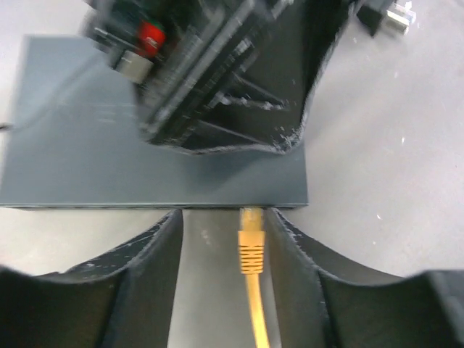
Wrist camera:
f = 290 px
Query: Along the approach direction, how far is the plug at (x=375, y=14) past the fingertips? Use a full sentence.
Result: The fingertips would come level with the plug at (x=375, y=14) after a forward move of 11.4 centimetres.
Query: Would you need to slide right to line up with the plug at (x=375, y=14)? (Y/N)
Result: Y.
